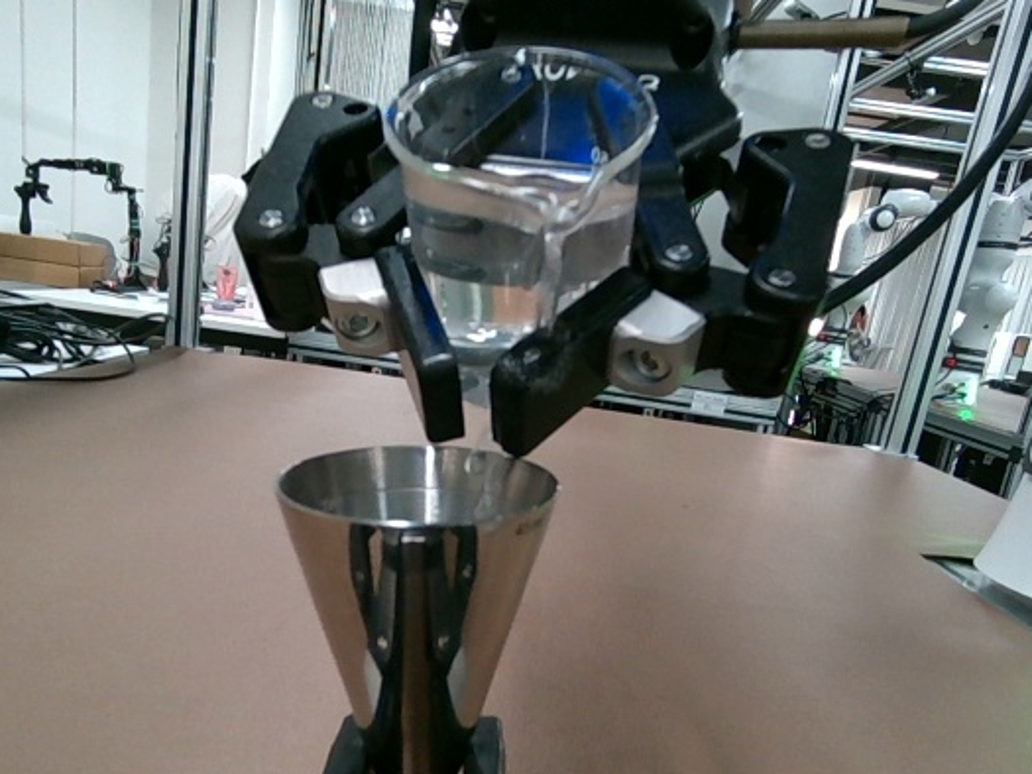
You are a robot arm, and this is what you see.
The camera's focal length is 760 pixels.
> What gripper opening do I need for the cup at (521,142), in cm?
approximately 5.0cm
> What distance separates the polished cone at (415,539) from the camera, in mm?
approximately 108mm
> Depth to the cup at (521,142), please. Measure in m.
approximately 0.164m
